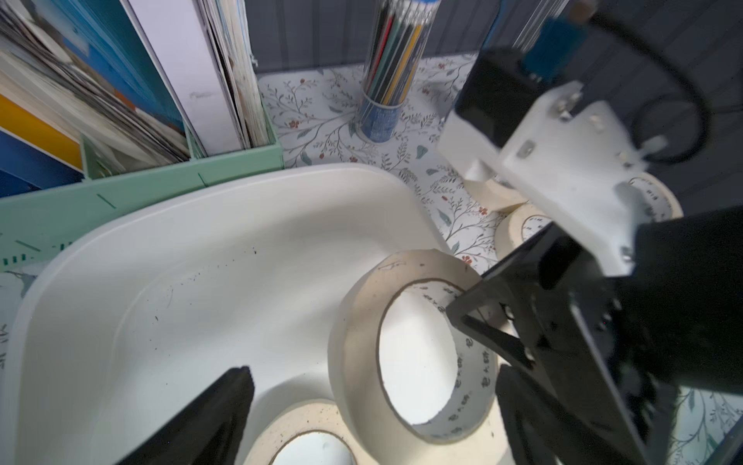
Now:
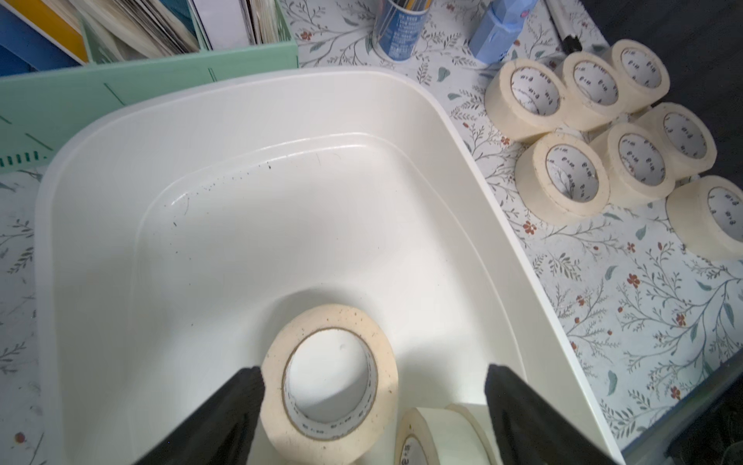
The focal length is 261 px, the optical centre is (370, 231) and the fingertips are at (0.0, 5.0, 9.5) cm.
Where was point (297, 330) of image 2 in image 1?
[275, 436]
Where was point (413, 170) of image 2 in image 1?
[393, 247]
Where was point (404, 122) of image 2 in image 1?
[383, 207]
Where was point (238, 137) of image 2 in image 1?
[224, 230]
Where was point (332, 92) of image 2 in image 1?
[314, 187]
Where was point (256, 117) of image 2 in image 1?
[242, 212]
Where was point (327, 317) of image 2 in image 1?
[307, 418]
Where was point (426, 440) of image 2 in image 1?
out of view
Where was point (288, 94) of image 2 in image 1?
[273, 192]
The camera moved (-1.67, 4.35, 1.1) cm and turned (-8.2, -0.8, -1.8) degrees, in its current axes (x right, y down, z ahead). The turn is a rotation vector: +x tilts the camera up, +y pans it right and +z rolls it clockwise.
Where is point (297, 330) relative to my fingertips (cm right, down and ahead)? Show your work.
Same point in image 1: (275, 436)
Lens distortion: small, but non-square pixels can throw off triangulation
Depth ~ 22.5 cm
Right of the camera ~ -6.4 cm
Down from the camera ~ 8.0 cm
From the fingertips = (right, down, depth) - fingertips = (-6.4, 8.0, 22.5) - (0.0, 5.0, 9.5) = (-6.4, 3.0, 13.0) cm
Between the fingers? no
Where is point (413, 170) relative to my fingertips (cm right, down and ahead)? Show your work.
Same point in image 1: (393, 247)
Lens distortion: small, but non-square pixels can throw off triangulation
Depth ~ 31.7 cm
Right of the camera ~ 5.1 cm
Down from the camera ~ -7.0 cm
From the fingertips = (right, down, depth) - fingertips = (5.1, -7.0, 31.7) - (0.0, 5.0, 9.5) = (5.1, -12.0, 22.2) cm
Between the fingers? no
